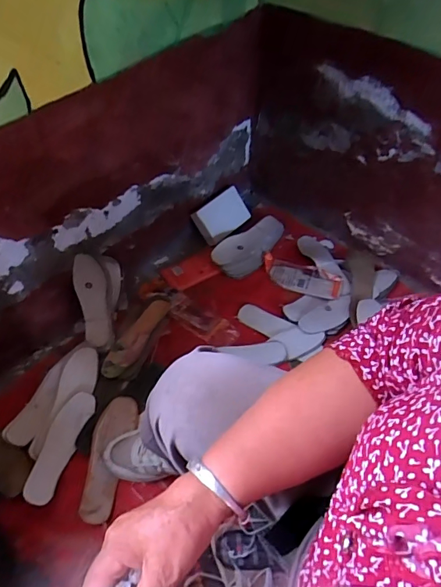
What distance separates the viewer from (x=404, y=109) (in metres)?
0.874

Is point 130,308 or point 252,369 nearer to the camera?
point 252,369

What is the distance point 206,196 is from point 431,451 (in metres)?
1.001

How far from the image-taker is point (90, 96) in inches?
29.33

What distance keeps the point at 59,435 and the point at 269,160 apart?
0.844 meters

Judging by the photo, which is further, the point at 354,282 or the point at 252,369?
the point at 354,282

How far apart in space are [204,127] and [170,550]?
95.2 cm

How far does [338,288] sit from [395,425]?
796 millimetres

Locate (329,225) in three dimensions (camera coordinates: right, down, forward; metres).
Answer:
(0.294, -0.183, 1.182)

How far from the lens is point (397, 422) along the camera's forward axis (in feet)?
0.987

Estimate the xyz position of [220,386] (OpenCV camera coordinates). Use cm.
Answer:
(0.0, 9.1, 42.8)

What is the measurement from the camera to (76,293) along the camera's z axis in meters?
0.976

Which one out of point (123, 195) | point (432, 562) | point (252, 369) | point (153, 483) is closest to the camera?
point (432, 562)

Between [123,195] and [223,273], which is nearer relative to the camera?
[123,195]

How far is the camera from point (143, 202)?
40.03 inches

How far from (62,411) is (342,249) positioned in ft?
2.632

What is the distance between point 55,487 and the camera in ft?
2.613

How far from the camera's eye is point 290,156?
1.137 m

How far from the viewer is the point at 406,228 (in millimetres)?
1028

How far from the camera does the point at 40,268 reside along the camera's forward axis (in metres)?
0.875

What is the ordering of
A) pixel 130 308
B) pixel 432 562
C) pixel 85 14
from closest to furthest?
pixel 432 562 → pixel 85 14 → pixel 130 308

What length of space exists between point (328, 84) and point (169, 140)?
0.364 m

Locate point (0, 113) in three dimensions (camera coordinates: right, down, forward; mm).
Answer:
(-338, -277, 673)
